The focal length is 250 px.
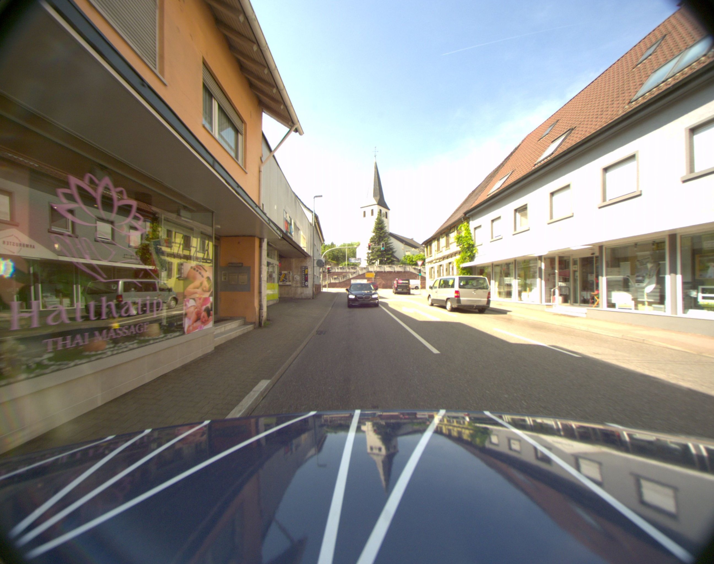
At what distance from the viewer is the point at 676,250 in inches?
289

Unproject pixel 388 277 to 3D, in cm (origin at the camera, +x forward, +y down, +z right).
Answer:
(5669, -174, 687)

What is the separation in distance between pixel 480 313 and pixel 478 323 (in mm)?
2097

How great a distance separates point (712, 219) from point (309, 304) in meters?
15.8

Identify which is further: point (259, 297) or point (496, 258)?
point (496, 258)

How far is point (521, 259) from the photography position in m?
12.7

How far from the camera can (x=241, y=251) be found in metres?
7.32

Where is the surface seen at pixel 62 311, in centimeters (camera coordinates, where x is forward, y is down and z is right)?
(553, 58, -654)

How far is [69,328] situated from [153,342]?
1.11m

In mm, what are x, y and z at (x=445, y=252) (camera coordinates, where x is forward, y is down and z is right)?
(24310, -3115, 8472)

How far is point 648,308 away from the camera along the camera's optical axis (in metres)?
8.48

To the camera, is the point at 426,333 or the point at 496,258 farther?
the point at 496,258

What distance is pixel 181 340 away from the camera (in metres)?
4.18

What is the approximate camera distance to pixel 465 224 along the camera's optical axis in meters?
19.8

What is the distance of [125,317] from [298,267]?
52.1 ft

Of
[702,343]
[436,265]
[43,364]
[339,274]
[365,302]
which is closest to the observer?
[43,364]

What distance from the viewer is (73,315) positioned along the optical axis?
337 cm

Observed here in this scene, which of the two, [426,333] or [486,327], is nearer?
[426,333]

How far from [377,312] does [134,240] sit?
10768 mm

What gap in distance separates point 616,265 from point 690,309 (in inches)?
102

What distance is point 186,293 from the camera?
14.1 feet

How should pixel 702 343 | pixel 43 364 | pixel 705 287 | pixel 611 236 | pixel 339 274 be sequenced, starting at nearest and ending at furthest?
pixel 43 364 → pixel 702 343 → pixel 705 287 → pixel 611 236 → pixel 339 274

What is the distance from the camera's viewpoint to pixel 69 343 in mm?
2752
